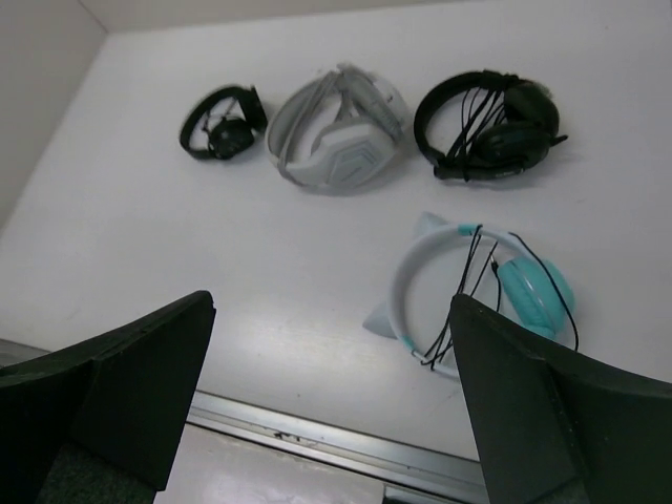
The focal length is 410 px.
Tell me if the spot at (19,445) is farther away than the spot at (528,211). No.
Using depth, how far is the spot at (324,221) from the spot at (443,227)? 6.9 in
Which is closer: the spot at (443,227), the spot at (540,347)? The spot at (540,347) is the nearer one.
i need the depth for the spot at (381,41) That's 27.9 in.
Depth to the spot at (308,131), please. Depth: 26.1 in.
